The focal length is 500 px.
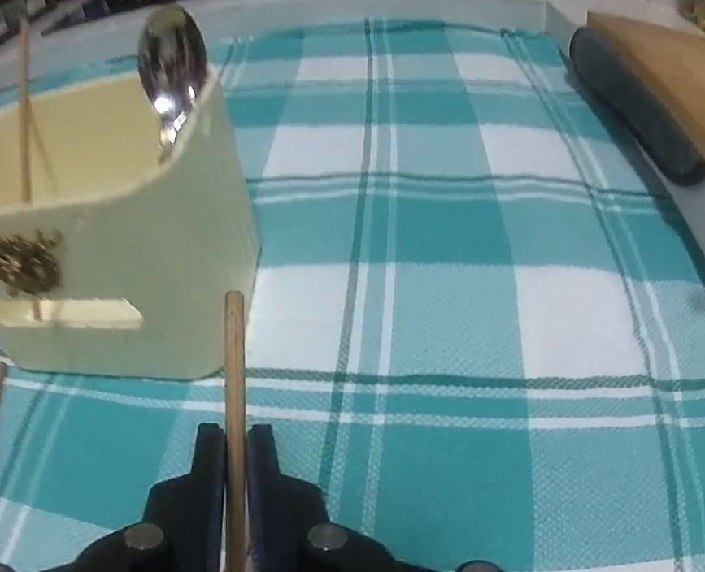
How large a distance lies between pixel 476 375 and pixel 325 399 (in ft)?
0.26

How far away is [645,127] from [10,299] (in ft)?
1.50

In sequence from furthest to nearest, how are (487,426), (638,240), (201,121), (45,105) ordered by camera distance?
(638,240) → (45,105) → (487,426) → (201,121)

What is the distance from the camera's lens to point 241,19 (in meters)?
0.58

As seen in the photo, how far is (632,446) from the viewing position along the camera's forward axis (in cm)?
21.5

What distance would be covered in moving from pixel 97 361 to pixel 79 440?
45mm

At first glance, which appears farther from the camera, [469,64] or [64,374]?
[469,64]

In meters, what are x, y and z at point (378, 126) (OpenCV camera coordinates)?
(0.027, -0.137, 0.421)

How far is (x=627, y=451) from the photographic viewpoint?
0.21 m

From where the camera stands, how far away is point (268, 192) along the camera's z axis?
0.36m

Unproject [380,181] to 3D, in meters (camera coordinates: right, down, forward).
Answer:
(0.022, -0.076, 0.363)

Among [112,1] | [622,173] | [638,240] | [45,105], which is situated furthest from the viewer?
[112,1]

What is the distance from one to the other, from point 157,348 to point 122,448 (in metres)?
0.06

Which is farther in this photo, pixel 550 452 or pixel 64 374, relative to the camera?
pixel 64 374

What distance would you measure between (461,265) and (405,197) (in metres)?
0.07

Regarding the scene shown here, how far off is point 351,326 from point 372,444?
71 mm

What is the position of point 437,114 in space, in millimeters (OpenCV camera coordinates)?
(81, -152, 430)

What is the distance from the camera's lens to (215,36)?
1.956 feet

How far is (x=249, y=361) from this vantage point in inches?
10.25

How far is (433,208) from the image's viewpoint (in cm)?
34.0

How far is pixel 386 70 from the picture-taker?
0.51 meters

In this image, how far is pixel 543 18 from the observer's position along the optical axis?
0.56 meters

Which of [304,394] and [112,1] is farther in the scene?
[112,1]
